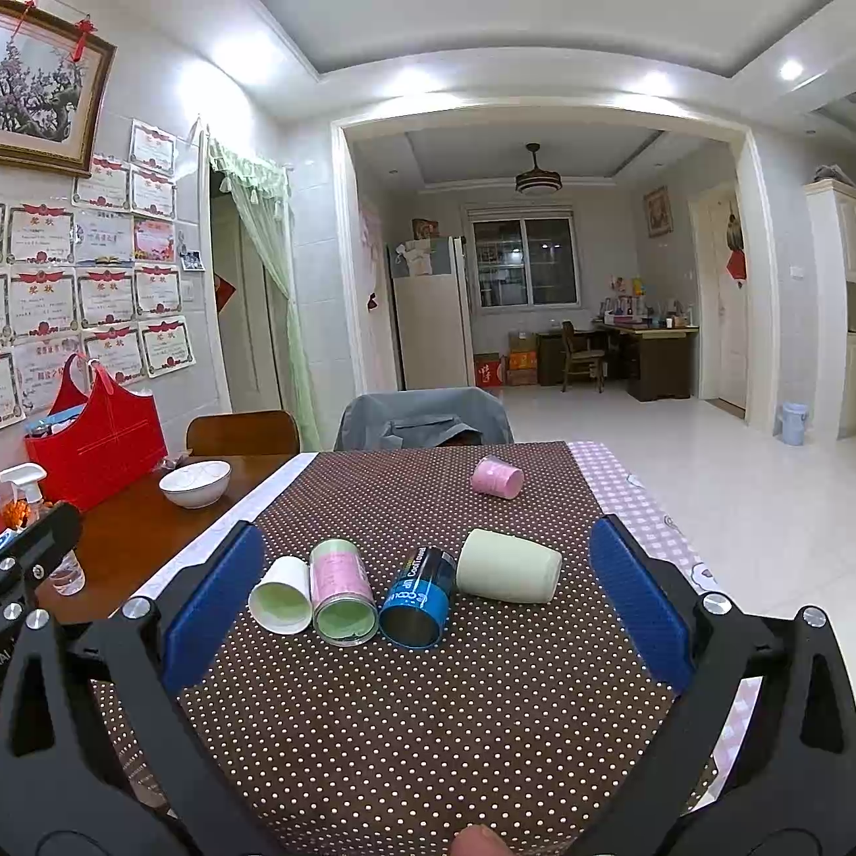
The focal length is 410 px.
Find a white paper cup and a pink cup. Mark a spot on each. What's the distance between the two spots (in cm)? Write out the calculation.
White paper cup: pixel (280, 602), depth ≈ 40.7 cm
Pink cup: pixel (496, 477), depth ≈ 66.1 cm
Gap in the image plane ≈ 30.3 cm
Depth gap = 66.1 - 40.7 = 25.4 cm
Total distance = sqrt(gap in the image plane^2 + depth gap^2) = sqrt(30.3^2 + 25.4^2) = 39.5 cm
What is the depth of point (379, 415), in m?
1.210
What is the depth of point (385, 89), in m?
1.999
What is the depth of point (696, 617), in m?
0.062
